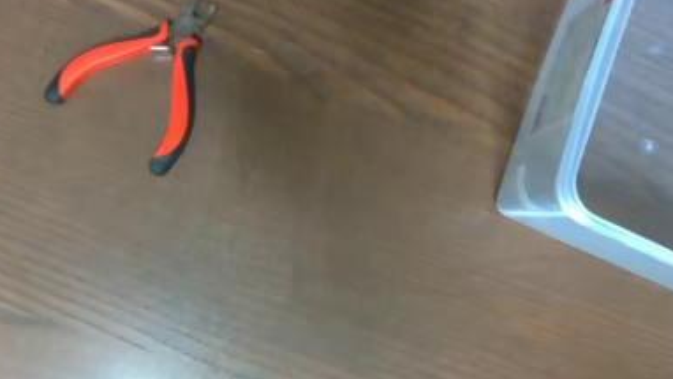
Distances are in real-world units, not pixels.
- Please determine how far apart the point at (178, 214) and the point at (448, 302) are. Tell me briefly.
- Just about 172 mm.
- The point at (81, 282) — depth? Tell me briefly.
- Around 318 mm.
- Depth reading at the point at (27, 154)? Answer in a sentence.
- The camera is 321 mm from the point at (27, 154).
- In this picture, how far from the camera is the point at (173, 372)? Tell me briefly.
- Roughly 321 mm from the viewpoint.
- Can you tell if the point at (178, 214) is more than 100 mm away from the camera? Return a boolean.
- True
